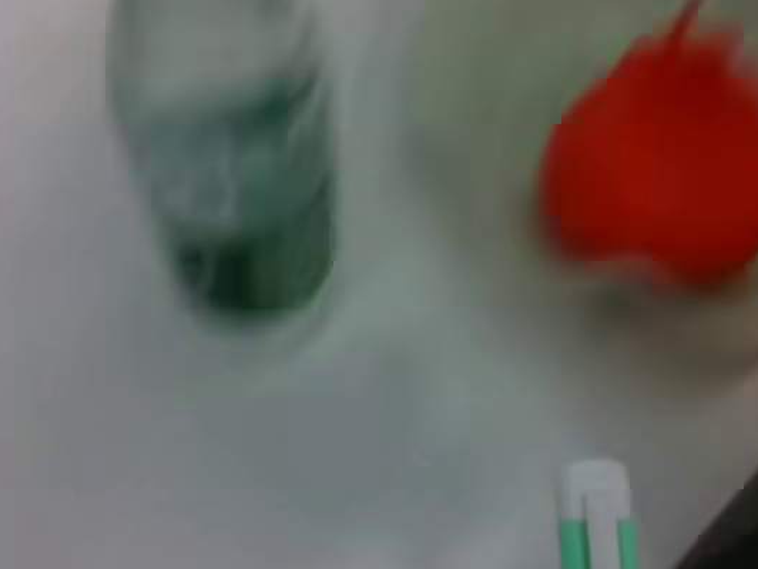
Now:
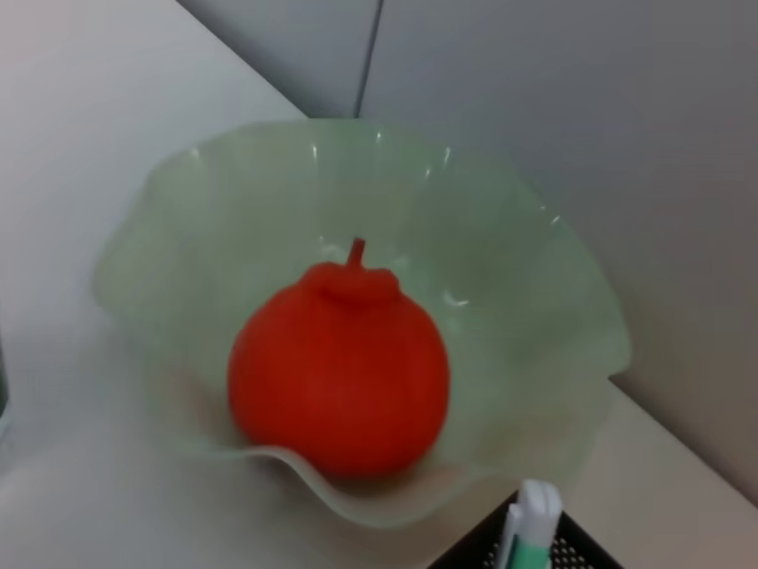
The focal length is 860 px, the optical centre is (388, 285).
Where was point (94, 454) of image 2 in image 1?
[415, 277]
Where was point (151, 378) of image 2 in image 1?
[449, 190]
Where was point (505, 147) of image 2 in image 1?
out of view
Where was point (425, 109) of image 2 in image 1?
out of view
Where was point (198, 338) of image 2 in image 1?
[493, 141]
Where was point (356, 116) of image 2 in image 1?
out of view
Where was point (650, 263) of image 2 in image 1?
out of view
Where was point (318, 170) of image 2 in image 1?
out of view
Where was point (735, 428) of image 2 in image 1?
out of view
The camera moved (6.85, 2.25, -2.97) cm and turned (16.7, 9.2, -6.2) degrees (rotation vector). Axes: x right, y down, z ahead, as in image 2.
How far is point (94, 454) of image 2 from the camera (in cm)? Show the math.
Same point in image 1: (415, 277)
Lens distortion: small
Without the rotation = (415, 277) rotated by (-16.7, -9.2, 6.2) degrees = (260, 531)
Disparity in x = 260 - 94 = 166 px
Pixels from centre = 260 - 388 = -128 px
Depth = (focal length · move right - pixels from centre · move ahead) / disparity = (860 · 6.85 - (-128) · (-2.97)) / 166 = (5891 - 380.16) / 166 = 5510.84 / 166 = 33.2 cm
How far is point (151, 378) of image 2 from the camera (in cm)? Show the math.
Same point in image 1: (449, 190)
Lens distortion: small
Without the rotation = (449, 190) rotated by (-16.7, -9.2, 6.2) degrees = (306, 443)
Disparity in x = 306 - 151 = 155 px
Pixels from centre = 306 - 388 = -82 px
Depth = (focal length · move right - pixels from centre · move ahead) / disparity = (860 · 6.85 - (-82) · (-2.97)) / 155 = (5891 - 243.54) / 155 = 5647.46 / 155 = 36.4 cm
